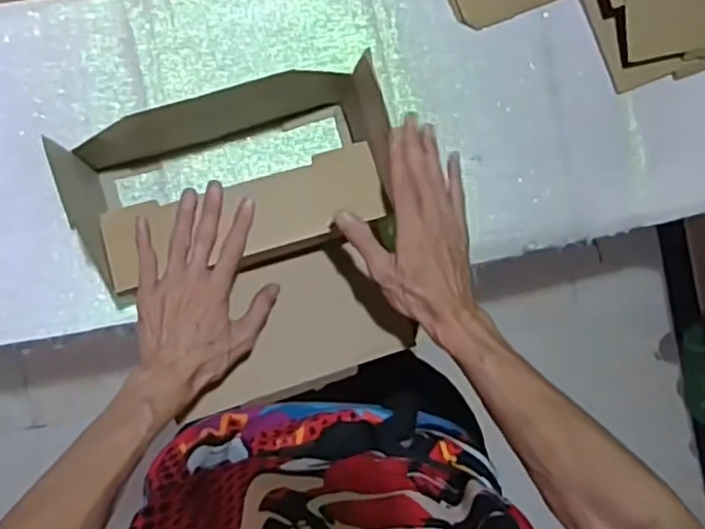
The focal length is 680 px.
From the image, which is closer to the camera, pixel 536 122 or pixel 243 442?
pixel 243 442

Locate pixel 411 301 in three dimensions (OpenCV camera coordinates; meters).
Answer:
(0.051, 0.033, 0.600)

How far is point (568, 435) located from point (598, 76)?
0.454 metres

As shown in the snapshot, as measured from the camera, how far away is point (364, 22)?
2.485ft

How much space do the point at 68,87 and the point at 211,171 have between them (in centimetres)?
17.1

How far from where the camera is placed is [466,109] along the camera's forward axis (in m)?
0.765

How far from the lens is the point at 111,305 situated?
0.722 metres

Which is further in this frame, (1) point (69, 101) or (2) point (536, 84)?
(2) point (536, 84)

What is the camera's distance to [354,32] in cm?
75.6

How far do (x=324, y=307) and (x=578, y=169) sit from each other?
33.5 cm

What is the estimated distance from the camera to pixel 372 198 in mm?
650

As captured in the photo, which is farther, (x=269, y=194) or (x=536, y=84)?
(x=536, y=84)

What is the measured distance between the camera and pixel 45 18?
711 millimetres

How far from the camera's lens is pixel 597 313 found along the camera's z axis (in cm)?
159.5

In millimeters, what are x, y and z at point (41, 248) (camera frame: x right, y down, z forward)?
(-325, -16, 692)

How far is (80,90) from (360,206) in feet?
1.071

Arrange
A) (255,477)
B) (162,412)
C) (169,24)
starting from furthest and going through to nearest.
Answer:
1. (169,24)
2. (162,412)
3. (255,477)

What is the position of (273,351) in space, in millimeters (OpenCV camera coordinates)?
(-88, 96, 737)

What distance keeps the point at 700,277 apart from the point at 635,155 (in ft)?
2.291

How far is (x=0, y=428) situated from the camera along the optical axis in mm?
1465

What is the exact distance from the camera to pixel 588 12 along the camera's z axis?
2.572 ft

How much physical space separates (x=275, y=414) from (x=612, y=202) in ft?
1.508

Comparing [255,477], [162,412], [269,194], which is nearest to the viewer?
[255,477]
